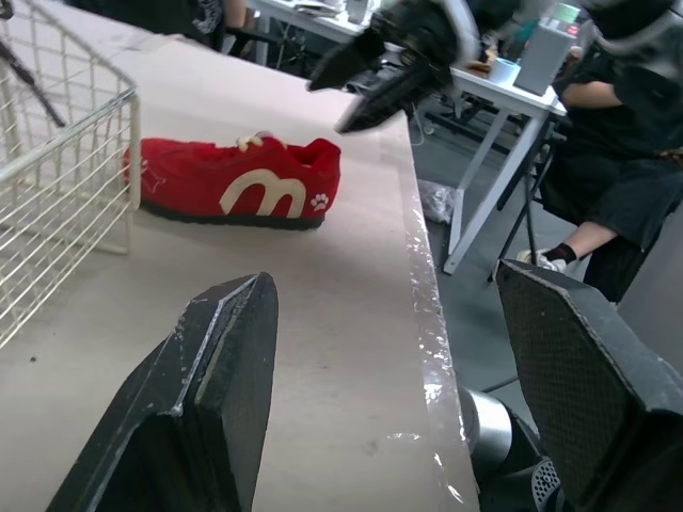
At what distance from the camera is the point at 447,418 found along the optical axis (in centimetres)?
23.1

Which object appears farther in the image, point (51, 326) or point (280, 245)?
point (280, 245)

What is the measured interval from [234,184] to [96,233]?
0.092m

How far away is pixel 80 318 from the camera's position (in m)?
0.213

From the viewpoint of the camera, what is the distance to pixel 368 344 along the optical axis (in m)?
0.258

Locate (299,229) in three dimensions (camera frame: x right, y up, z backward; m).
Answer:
(-0.035, 0.020, -0.325)

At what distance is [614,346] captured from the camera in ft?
0.207

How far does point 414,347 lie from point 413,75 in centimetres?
18.5

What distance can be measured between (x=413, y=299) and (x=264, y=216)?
129 millimetres

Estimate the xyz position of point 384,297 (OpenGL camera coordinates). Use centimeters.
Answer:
(2.8, -2.9, -29.6)

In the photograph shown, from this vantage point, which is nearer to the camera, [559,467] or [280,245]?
[559,467]

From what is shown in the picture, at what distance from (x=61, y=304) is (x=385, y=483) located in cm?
18.6

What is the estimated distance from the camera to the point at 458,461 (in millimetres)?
213

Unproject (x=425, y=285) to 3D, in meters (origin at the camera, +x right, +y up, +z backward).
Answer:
(0.061, -0.023, -0.321)

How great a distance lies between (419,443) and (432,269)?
15.6 centimetres

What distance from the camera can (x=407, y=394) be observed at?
0.236 m

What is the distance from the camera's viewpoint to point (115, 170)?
0.271m

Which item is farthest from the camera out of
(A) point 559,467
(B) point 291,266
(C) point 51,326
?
(B) point 291,266

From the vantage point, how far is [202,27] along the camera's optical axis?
1.151m

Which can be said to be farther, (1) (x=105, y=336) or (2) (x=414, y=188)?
(2) (x=414, y=188)

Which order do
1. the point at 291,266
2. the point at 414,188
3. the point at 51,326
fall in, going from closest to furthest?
the point at 51,326, the point at 291,266, the point at 414,188

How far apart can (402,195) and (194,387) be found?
0.381m

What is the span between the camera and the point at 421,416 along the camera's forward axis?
227 mm
